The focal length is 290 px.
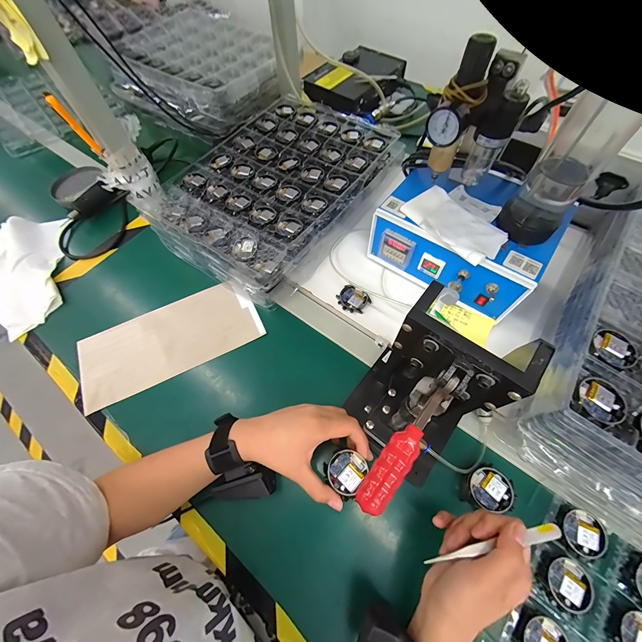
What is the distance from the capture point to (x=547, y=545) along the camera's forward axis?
315 millimetres

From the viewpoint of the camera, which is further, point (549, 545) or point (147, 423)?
point (147, 423)

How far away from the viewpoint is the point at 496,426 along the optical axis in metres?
0.37

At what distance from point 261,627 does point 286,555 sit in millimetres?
85

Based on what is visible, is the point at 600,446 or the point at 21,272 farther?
the point at 21,272

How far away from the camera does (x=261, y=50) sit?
0.71m

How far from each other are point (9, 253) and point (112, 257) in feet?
0.55

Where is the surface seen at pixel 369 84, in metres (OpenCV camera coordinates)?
(0.117, -0.569, 0.692)

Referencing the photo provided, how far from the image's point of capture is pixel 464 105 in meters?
0.32

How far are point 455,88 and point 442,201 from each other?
123 mm

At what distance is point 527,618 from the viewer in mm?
291

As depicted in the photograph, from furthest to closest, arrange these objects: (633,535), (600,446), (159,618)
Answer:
(633,535), (600,446), (159,618)

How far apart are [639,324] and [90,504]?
630mm

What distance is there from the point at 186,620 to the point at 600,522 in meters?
0.44

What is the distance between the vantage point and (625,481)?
0.28 m

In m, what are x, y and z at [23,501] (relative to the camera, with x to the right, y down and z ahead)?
(-0.258, 0.156, 0.249)

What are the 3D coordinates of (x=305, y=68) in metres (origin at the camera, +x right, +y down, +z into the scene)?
(-0.043, -0.710, 0.809)

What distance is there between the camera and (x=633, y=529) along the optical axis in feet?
1.02

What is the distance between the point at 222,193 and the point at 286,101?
314 millimetres

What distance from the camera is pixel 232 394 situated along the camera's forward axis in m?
0.42

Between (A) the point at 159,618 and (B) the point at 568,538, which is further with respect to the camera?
(B) the point at 568,538

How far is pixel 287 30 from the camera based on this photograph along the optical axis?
1.903ft

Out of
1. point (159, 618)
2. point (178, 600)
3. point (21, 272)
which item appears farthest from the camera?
point (21, 272)
